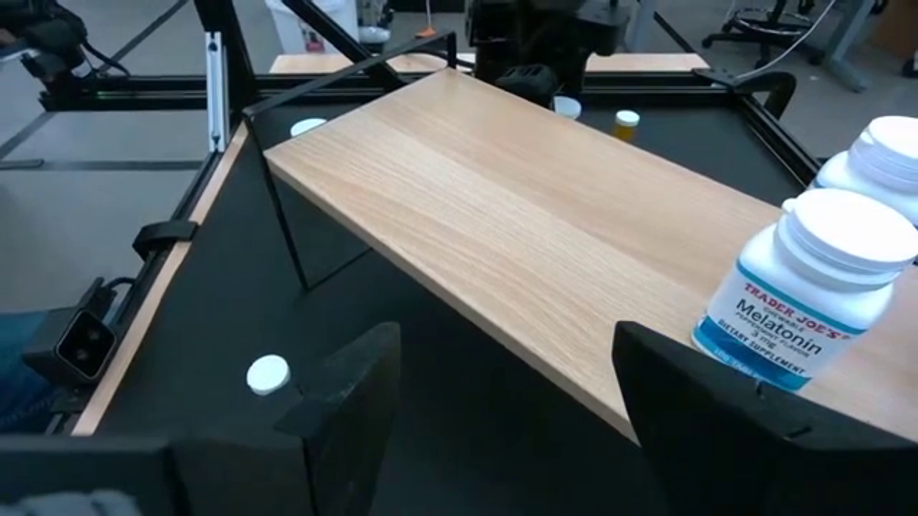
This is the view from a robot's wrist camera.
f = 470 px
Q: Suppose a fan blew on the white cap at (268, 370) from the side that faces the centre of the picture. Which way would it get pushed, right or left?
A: left
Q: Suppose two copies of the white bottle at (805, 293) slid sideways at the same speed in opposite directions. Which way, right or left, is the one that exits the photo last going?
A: left
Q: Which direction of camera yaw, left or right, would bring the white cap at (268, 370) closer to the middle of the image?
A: left
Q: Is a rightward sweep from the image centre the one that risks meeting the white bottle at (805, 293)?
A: yes
